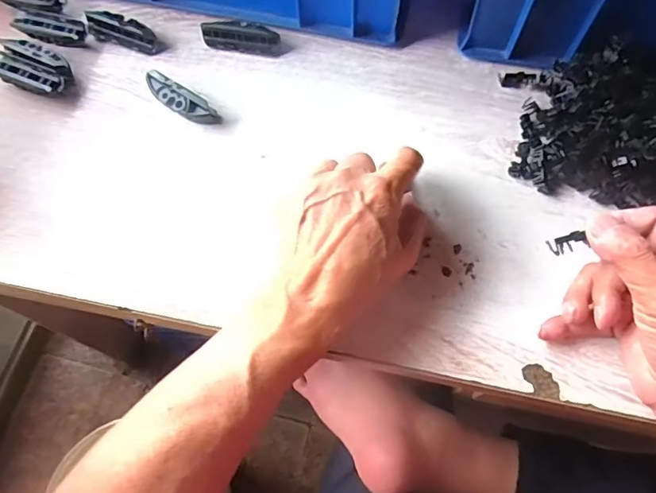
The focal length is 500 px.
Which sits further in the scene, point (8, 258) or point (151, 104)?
point (151, 104)

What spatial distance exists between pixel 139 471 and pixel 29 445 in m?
0.920

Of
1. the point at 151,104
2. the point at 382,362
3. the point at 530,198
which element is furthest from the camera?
the point at 151,104

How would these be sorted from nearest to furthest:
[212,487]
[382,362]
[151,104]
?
[212,487], [382,362], [151,104]

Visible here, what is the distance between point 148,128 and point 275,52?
5.22 inches

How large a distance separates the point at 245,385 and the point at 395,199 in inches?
5.73

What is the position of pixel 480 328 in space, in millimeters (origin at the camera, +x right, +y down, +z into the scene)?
(108, 58, 356)

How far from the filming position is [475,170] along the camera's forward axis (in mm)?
408

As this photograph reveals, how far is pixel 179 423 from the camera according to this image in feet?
0.931

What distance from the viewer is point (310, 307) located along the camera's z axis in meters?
0.303

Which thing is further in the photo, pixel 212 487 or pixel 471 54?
pixel 471 54

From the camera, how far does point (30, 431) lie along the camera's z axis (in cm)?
102.9

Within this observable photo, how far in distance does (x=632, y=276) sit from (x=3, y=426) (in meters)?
1.195

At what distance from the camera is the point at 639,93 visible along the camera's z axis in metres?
0.386

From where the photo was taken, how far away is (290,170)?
1.342 feet

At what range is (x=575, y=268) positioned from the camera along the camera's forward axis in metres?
0.360

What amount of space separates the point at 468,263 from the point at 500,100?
0.513ft

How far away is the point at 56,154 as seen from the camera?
420 mm

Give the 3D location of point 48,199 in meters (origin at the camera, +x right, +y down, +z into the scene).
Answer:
(-0.223, -0.038, 0.400)

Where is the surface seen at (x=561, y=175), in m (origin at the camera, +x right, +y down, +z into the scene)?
(0.186, -0.057, 0.399)

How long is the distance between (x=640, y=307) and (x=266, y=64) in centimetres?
34.7

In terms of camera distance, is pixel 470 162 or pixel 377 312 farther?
pixel 470 162

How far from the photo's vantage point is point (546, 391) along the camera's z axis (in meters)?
0.338
